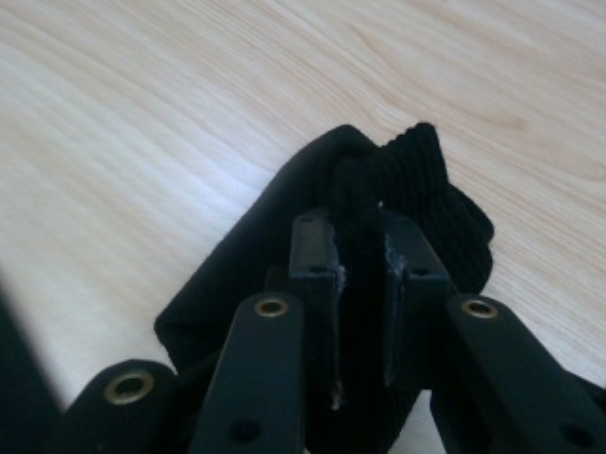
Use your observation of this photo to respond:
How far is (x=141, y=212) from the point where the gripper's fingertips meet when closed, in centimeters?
8.1

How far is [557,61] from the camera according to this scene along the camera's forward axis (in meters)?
0.210

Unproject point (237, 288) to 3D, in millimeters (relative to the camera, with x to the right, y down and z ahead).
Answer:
(-15, 14, 94)

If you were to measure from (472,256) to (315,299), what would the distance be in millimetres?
47

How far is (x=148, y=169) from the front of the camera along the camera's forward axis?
160 mm

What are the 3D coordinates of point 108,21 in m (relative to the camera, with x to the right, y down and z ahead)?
(-0.094, -0.100, 0.199)

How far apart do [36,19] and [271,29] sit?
4.38 inches

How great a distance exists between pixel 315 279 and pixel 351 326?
1.7 centimetres

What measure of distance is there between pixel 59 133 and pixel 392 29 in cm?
16.5

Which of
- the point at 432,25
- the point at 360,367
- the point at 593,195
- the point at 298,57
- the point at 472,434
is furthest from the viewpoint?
the point at 432,25

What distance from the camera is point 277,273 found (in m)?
0.087

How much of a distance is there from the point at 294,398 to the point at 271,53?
179 mm

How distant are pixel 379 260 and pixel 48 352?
10.6cm

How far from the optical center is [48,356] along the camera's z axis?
0.126 metres

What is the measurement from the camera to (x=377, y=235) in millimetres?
90

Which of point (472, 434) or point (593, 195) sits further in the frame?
point (593, 195)

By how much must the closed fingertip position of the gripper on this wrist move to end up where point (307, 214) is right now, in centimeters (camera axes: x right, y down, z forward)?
(-1.0, -0.9, -1.6)

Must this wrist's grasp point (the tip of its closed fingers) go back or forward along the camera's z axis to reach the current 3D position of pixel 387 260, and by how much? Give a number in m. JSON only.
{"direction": "back", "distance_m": 0.027}

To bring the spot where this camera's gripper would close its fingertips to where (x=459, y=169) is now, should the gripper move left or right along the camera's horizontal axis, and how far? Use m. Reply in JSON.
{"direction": "right", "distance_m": 0.055}

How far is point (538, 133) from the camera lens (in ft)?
0.605

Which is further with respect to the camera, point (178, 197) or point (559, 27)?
point (559, 27)

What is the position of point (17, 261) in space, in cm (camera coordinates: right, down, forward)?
(-9.6, 1.2, 13.9)

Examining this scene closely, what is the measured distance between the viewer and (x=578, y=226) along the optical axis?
0.162 meters

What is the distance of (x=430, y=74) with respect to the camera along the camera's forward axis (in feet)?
0.647

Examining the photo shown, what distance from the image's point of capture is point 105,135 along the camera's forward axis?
0.167 metres

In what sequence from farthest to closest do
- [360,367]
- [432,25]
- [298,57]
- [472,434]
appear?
[432,25] → [298,57] → [360,367] → [472,434]

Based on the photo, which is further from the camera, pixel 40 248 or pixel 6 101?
pixel 6 101
